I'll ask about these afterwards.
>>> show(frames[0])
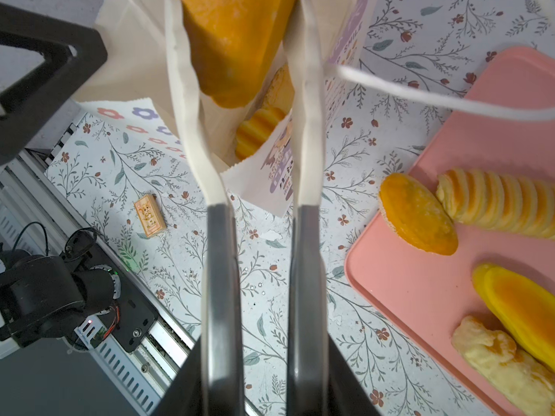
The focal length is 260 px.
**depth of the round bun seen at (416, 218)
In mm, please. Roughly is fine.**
297

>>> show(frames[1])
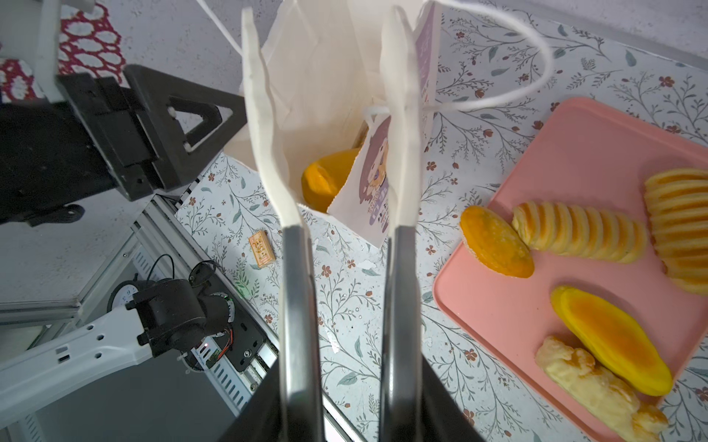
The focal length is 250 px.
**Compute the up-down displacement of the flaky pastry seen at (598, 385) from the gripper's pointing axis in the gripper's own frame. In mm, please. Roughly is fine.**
down 186

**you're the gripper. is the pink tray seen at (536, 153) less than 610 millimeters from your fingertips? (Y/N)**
Y

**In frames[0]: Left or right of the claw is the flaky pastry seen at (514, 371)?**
right

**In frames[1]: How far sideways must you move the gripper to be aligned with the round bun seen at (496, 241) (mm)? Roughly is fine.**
right 193

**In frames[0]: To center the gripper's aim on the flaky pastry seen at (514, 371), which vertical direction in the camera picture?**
down

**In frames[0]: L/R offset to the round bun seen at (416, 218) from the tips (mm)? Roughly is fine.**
right 177

